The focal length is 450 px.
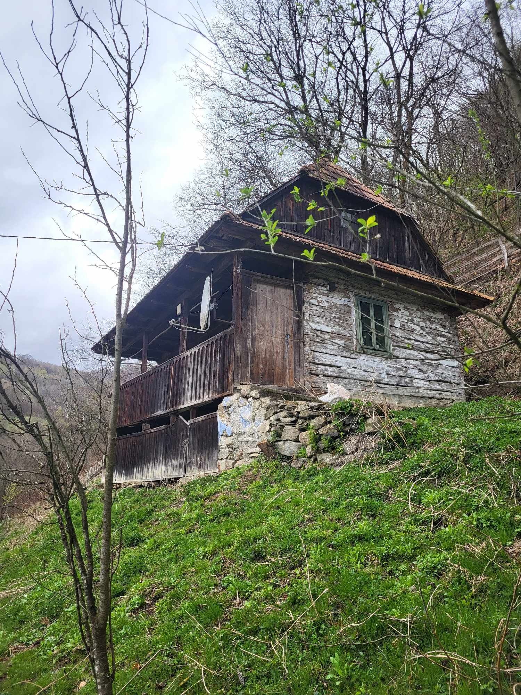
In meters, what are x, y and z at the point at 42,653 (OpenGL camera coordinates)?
(-2.14, -3.01, -4.47)

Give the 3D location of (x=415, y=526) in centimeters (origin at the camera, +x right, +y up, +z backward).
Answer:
(143, -165, -418)

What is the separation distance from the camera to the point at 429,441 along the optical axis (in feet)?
19.6

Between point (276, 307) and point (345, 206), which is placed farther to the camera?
point (345, 206)

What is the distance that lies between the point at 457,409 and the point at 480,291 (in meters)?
7.27

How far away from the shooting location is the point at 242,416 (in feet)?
27.3

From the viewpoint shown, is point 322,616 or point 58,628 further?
point 58,628

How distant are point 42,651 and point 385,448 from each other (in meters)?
4.61

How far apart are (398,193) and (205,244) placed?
643 cm

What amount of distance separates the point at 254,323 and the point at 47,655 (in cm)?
608

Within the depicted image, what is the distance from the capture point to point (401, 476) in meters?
5.35

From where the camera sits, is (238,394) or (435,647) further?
(238,394)

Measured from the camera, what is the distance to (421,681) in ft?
8.48

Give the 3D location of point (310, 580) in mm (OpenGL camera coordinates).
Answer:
(427, -1994, -3895)

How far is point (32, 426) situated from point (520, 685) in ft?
9.12

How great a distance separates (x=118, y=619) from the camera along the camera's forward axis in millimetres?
4395

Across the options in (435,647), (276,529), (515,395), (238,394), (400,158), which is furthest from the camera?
(400,158)

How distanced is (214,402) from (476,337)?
8.88 meters

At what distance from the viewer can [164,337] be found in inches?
570

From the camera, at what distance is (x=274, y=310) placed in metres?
9.29

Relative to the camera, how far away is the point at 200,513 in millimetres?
6535

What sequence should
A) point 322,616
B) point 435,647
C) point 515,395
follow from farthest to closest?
point 515,395
point 322,616
point 435,647

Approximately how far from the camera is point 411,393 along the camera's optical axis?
35.6 ft
